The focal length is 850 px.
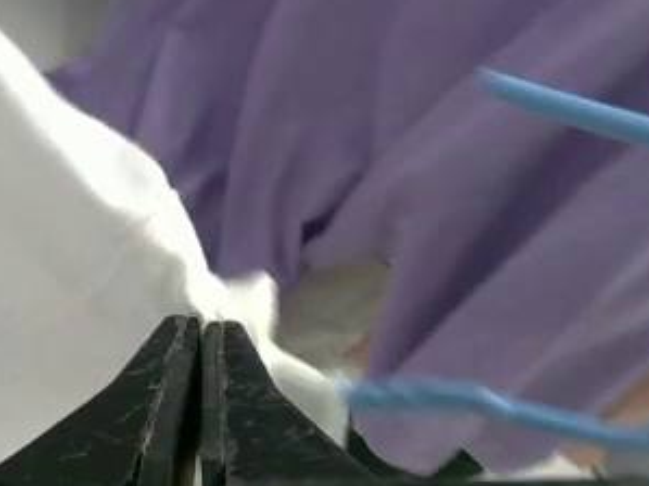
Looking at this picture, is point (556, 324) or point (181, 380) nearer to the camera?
point (181, 380)

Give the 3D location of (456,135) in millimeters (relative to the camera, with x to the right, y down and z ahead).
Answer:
(57, -47, 377)

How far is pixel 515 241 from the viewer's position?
0.367 m

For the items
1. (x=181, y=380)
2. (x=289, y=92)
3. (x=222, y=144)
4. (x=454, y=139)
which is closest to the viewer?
(x=181, y=380)

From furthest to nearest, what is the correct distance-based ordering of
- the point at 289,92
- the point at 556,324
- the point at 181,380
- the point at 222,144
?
the point at 222,144 → the point at 289,92 → the point at 556,324 → the point at 181,380

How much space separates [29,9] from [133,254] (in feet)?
1.547

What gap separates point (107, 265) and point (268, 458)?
94 mm

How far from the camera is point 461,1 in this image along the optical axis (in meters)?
0.409

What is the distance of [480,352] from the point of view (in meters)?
0.353

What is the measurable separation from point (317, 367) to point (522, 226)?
0.749ft

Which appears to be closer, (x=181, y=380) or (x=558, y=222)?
(x=181, y=380)

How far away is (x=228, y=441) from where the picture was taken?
0.294 feet

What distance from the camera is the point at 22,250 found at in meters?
0.180

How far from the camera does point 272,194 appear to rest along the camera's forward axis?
0.475m

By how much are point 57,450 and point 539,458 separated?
1.106 feet

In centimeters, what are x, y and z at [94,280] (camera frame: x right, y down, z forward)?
(-4.8, 0.8, 17.3)

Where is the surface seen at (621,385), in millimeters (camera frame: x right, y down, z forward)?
(123, 59, 369)

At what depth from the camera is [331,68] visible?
1.508ft

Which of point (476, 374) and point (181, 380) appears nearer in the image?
point (181, 380)

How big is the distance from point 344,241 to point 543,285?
131mm

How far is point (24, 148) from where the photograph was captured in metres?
0.167

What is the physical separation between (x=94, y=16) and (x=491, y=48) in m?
0.332

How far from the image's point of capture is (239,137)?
18.96 inches
